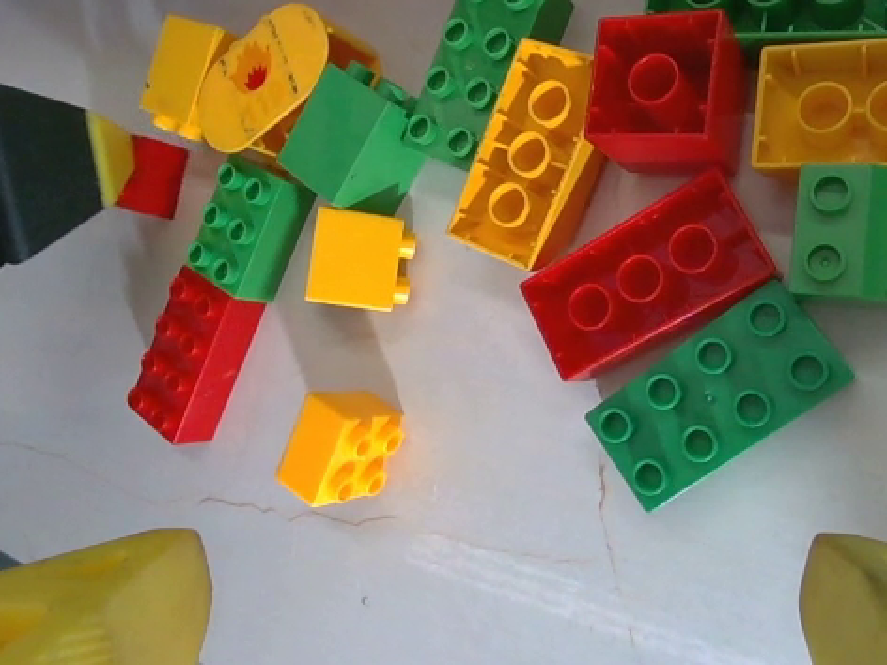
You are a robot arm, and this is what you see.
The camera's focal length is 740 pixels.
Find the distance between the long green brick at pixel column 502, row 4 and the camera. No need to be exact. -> 23 centimeters
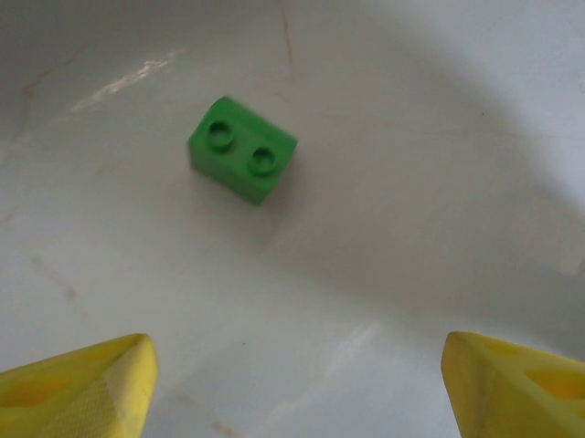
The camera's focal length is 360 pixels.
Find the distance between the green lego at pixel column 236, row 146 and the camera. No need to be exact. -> 12 centimeters
